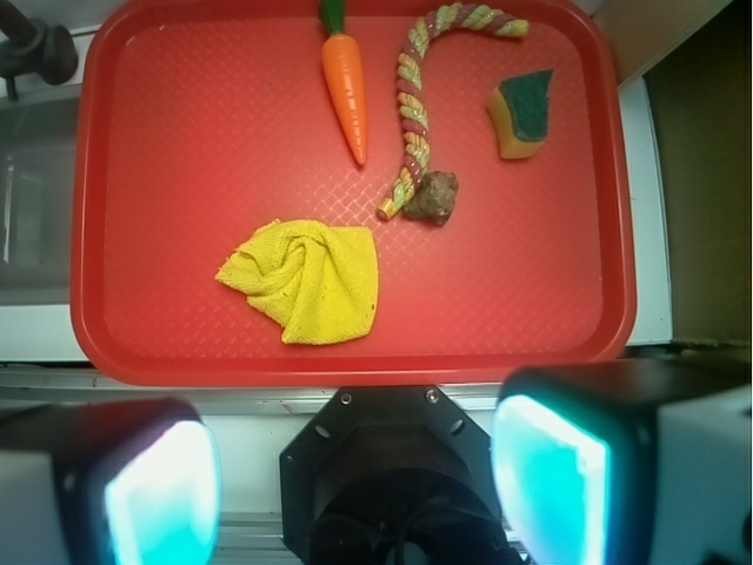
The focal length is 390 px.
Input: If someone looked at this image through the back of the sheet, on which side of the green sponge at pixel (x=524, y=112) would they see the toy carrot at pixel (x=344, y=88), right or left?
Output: Right.
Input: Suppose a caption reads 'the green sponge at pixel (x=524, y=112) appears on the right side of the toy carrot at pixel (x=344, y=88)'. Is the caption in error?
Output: No.
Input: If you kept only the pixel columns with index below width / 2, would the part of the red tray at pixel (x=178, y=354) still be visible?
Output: Yes.
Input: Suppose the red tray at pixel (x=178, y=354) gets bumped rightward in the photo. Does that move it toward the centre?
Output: Yes.
